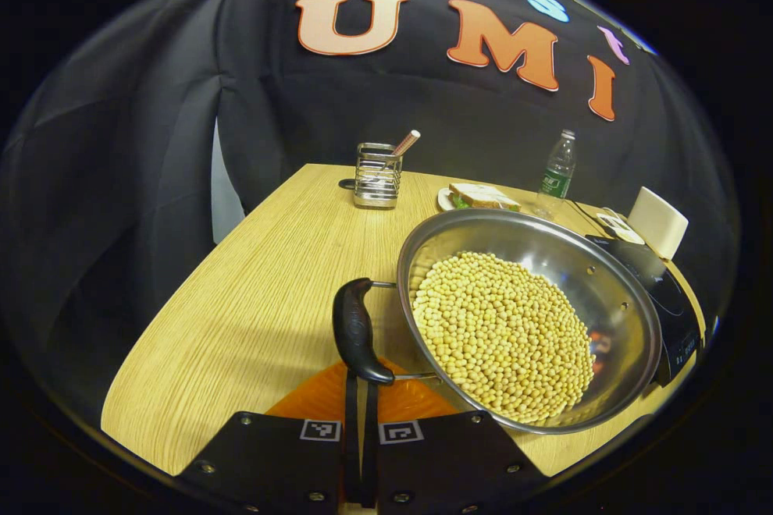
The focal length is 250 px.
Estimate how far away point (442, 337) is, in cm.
18.2
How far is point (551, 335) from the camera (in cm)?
17.2
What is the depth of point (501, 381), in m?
0.140
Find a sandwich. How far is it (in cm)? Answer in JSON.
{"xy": [468, 193], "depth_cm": 40.1}
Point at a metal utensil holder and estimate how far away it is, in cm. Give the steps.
Location: (378, 166)
Endpoints: (355, 174), (400, 177)
Span in the image = √((400 - 355)² + (177 - 174)²) = 45 px
Actual span ≈ 7.2 cm
Depth = focal length · actual span / span in the image = 250 · 7.2 / 45 = 40.0 cm
